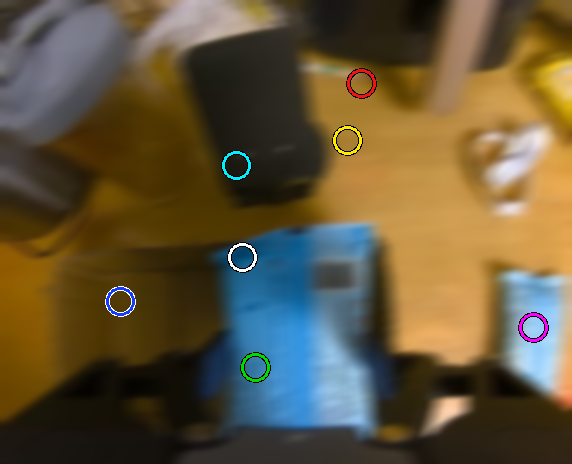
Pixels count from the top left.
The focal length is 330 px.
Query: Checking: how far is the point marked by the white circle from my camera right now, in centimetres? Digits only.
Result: 14
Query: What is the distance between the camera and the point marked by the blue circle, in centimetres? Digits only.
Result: 26
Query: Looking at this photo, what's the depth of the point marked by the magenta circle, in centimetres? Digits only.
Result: 20
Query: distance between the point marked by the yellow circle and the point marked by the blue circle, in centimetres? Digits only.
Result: 25
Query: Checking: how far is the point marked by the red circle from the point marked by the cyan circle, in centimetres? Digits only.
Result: 16
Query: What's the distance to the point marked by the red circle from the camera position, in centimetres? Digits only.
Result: 29
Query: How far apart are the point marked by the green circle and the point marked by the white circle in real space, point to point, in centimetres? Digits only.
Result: 5
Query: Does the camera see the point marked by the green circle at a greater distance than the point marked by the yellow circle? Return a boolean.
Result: False
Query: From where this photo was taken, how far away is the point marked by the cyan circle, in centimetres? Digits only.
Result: 21
